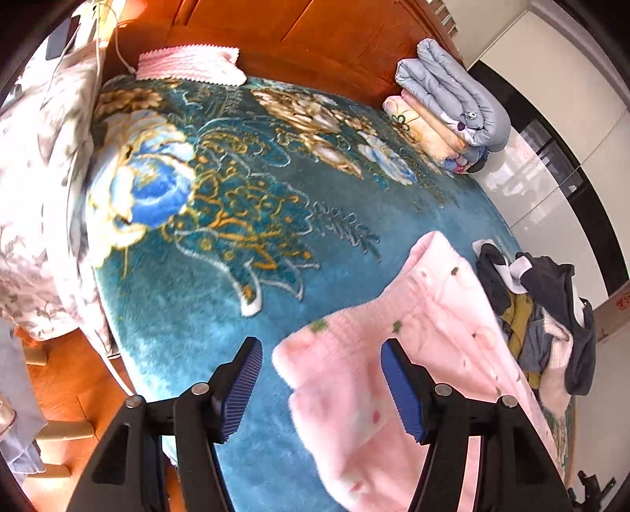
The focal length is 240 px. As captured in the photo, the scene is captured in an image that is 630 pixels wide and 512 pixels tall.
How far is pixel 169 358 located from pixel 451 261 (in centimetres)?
30.6

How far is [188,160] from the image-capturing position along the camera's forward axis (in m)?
0.199

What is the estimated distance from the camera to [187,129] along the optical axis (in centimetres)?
21.9

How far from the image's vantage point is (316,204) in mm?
267

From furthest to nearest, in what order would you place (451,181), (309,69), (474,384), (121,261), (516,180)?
(516,180) → (451,181) → (309,69) → (474,384) → (121,261)

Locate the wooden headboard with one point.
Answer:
[315, 35]

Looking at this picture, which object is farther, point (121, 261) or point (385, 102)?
point (385, 102)

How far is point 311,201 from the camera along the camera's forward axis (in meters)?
0.265

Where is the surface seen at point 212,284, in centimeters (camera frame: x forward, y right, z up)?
(15.6, -7.4, -0.5)

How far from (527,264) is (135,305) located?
62.8 centimetres

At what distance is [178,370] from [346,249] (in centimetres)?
19.3

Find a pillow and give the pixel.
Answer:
(39, 166)

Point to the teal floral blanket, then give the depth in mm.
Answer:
[221, 252], 171 mm

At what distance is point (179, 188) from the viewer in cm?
17.8

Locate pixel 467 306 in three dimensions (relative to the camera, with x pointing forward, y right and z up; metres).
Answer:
(0.256, 0.182, -0.036)

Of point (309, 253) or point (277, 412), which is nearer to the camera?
point (277, 412)

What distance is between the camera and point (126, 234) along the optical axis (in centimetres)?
13.7

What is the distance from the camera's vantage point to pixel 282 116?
1.199 feet

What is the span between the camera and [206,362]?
0.130 meters

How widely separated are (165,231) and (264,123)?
26.9cm
